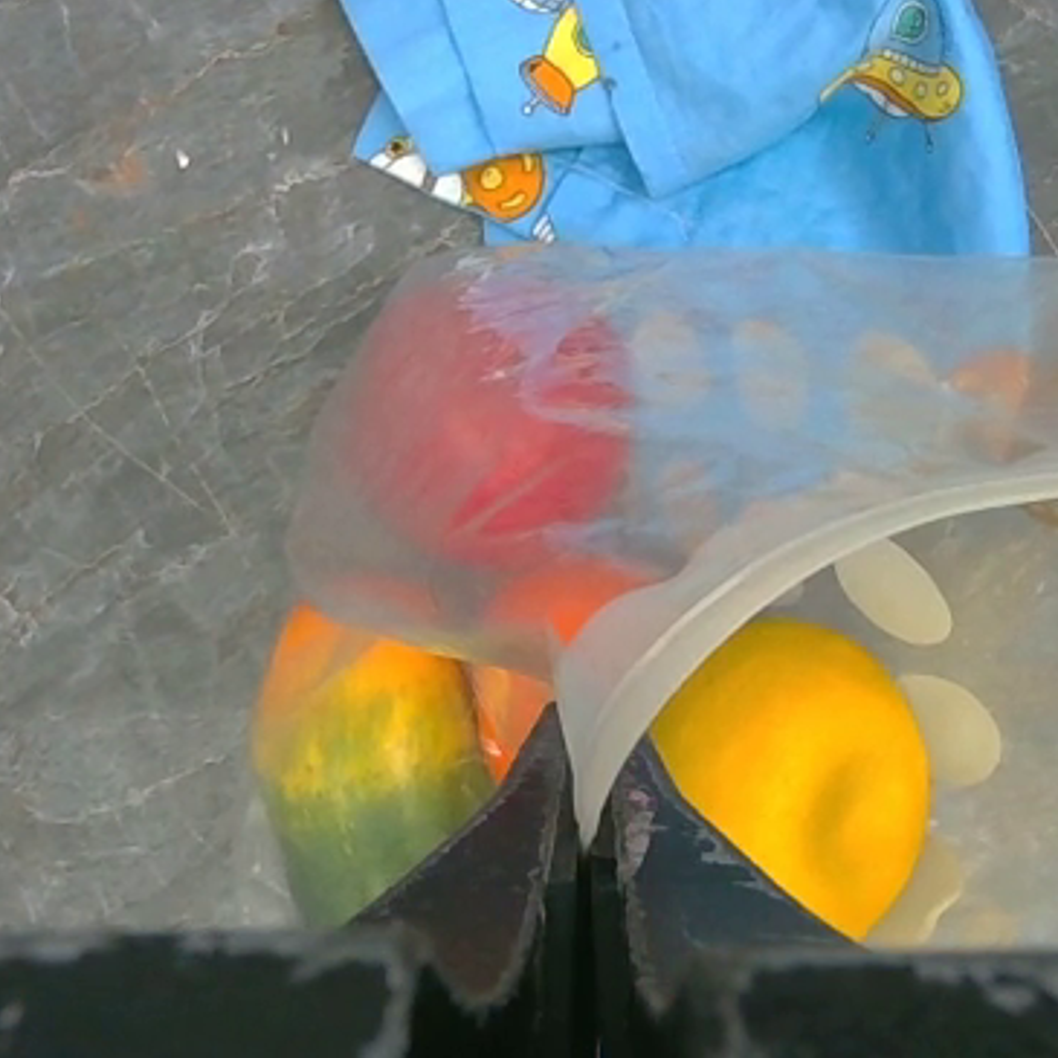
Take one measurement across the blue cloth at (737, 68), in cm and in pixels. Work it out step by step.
Physical size: about 17.9 cm
Endpoints: (375, 68), (995, 68)
Size in pixels = 995 - 375 = 620 px
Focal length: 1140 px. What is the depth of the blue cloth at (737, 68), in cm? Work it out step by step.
Distance from the camera = focal length * physical size / size in pixels = 1140 * 17.9 / 620 = 32.9 cm
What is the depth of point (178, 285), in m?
0.352
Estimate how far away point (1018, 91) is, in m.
0.363
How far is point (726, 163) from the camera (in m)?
0.343
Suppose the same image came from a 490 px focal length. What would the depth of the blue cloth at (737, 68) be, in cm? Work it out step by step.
Distance from the camera = focal length * physical size / size in pixels = 490 * 17.9 / 620 = 14.1 cm
